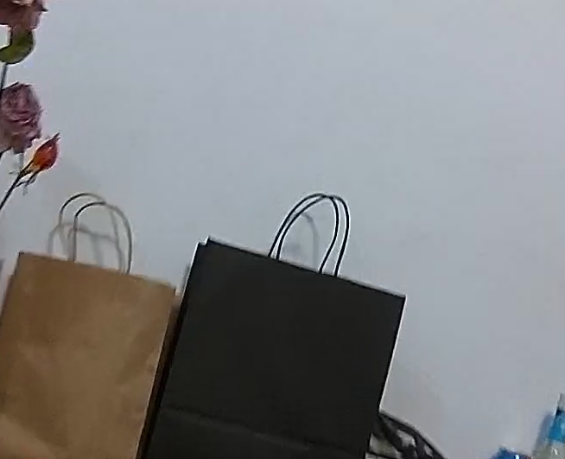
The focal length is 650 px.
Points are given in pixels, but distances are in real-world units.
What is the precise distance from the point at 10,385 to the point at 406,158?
24.00 inches

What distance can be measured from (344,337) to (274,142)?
284 mm

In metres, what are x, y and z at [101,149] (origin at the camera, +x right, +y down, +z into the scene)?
(-0.233, -0.108, 0.817)

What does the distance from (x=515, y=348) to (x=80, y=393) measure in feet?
2.036

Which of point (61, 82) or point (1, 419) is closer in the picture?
point (1, 419)

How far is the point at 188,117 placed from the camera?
846 mm

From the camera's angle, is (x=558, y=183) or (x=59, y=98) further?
(x=558, y=183)

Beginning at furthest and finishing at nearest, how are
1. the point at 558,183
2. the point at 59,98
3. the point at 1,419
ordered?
the point at 558,183
the point at 59,98
the point at 1,419

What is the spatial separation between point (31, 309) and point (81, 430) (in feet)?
0.526

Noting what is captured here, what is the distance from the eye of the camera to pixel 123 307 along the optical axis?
0.742 m

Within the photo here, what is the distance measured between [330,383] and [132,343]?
0.236 meters

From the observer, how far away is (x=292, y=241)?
2.802ft

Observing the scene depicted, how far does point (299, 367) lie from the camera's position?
72.7 centimetres

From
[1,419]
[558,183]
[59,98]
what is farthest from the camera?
[558,183]

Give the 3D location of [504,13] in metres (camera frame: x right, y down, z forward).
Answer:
(0.369, -0.361, 0.977)

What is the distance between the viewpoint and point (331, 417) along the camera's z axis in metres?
0.726

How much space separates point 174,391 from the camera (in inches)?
27.42

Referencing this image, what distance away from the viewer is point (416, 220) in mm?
898

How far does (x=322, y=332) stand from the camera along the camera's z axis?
0.739 meters

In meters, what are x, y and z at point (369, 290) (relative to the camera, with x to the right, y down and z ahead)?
(0.103, 0.070, 0.758)

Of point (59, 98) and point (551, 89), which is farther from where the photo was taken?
point (551, 89)

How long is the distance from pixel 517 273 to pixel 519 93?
0.926 ft

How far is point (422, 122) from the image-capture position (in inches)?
36.12
